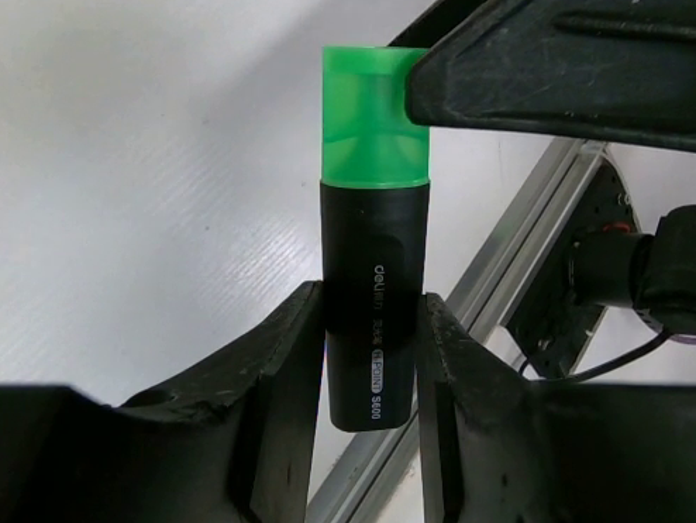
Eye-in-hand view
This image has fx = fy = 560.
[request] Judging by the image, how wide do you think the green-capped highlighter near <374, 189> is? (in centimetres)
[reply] In reality, the green-capped highlighter near <374, 189> is 2.6 cm wide.
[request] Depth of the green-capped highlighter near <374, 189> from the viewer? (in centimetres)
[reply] The green-capped highlighter near <374, 189> lies at roughly 13.1 cm from the camera.
